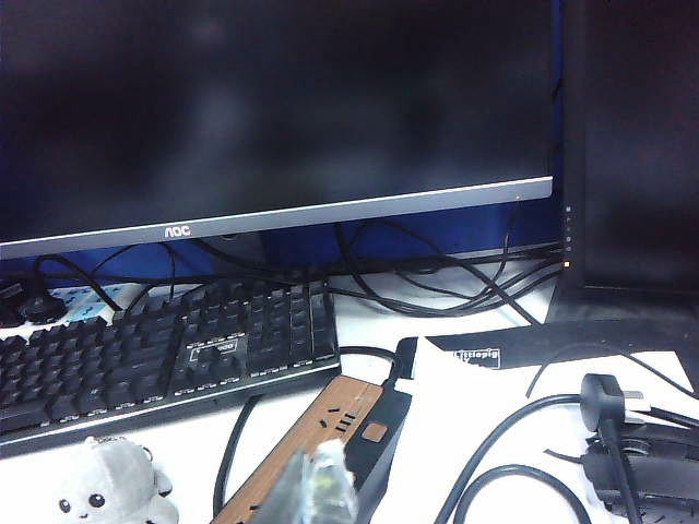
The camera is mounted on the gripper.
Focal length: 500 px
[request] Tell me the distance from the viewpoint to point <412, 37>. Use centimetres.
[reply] Somewhere near 34.3 centimeters.
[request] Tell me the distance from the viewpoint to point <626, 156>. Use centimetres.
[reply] Estimated at 36.7 centimeters.
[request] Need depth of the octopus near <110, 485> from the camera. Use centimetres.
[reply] That's 30.9 centimeters.
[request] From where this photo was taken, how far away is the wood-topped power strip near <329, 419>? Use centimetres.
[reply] 35.1 centimeters, roughly.
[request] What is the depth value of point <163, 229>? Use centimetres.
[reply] 43.1 centimeters, roughly.
